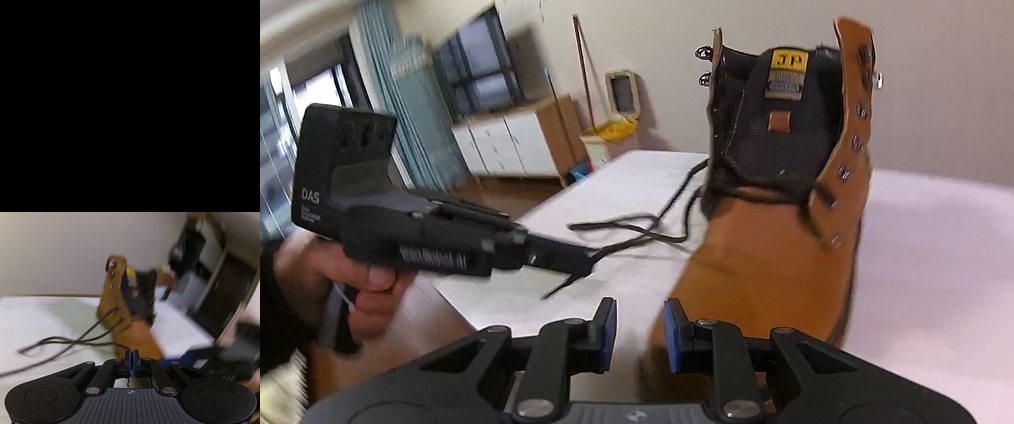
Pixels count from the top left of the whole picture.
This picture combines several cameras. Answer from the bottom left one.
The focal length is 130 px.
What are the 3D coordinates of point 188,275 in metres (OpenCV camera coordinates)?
(1.185, -0.875, 2.325)

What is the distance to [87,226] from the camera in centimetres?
118.4

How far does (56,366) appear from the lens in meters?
0.244

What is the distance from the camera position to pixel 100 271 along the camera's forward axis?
1.734 metres

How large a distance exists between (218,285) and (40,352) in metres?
3.785

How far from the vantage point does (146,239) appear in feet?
5.642

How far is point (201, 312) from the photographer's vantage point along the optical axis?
10.570 ft

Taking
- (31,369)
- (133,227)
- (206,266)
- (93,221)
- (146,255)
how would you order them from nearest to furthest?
(31,369) < (93,221) < (133,227) < (146,255) < (206,266)

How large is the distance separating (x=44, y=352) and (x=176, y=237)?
100.73 inches

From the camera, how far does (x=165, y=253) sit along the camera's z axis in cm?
210.3

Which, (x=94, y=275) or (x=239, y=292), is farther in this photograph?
(x=239, y=292)

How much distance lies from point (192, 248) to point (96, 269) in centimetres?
190.0

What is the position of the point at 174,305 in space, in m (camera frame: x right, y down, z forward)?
(0.969, -0.278, 2.635)

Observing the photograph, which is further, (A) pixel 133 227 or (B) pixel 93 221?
(A) pixel 133 227

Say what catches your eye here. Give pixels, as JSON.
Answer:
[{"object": "lace", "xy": [65, 341]}]

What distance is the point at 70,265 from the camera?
1.438 m

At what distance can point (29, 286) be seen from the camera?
1224 mm

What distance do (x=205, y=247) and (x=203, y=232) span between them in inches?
14.14
